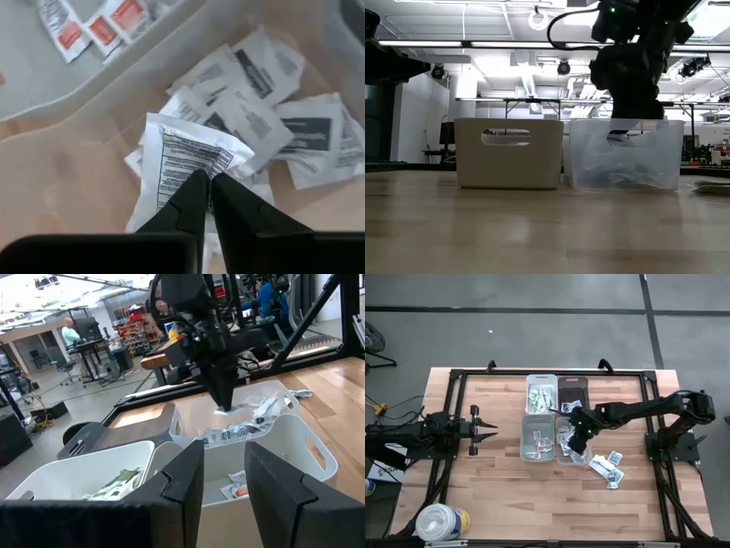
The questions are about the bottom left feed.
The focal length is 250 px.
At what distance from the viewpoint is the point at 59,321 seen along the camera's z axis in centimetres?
451.5

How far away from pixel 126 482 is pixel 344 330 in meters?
0.721

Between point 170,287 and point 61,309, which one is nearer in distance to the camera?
point 170,287

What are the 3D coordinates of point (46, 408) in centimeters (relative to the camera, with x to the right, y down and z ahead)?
(-191.0, -3.6, 366.1)

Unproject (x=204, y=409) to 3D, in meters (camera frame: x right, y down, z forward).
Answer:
(0.060, -0.003, 0.646)

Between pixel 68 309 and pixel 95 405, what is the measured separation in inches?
79.10

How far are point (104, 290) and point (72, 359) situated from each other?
1.356m

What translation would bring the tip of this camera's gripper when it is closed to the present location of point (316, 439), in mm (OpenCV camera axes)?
(132, 12, 158)

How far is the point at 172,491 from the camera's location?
0.063 meters

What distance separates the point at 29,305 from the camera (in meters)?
4.232

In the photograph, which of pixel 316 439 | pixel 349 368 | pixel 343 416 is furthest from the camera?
pixel 349 368

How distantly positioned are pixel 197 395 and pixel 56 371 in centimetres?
459.2

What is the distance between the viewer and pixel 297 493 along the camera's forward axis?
0.061 meters

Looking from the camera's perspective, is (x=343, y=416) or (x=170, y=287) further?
(x=343, y=416)

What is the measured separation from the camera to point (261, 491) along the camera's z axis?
0.082 meters

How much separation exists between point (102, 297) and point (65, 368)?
141.6 centimetres

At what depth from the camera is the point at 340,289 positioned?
2.145 feet

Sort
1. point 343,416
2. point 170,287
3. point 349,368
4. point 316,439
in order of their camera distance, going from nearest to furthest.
point 316,439
point 170,287
point 343,416
point 349,368

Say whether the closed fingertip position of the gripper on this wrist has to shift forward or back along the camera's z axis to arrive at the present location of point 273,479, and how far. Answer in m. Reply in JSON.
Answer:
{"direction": "back", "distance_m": 0.037}

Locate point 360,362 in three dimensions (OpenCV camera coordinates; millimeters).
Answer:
(496, -137, 638)

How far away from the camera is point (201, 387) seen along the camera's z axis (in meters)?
0.822

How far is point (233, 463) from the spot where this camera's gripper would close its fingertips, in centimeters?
25.9

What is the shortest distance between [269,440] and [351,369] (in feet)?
1.455

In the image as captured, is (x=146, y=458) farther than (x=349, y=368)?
No

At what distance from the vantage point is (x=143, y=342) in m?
4.556

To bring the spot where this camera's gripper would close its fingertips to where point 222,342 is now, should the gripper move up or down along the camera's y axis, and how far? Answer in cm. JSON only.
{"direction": "up", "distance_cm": 12.1}

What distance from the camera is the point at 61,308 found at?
171.44 inches
